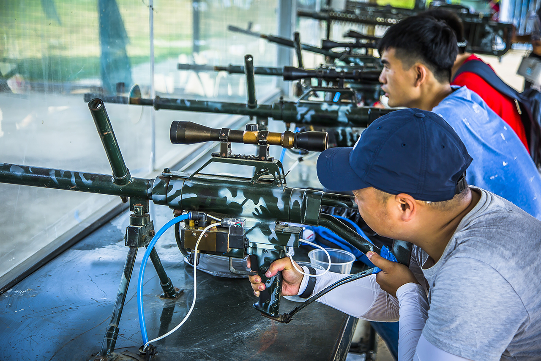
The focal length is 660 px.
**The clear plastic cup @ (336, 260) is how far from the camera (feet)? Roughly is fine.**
about 5 ft

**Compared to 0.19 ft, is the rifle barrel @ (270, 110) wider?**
no

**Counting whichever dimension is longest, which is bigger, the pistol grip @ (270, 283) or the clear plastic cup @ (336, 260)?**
the pistol grip

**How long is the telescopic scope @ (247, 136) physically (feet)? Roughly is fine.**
about 1 ft

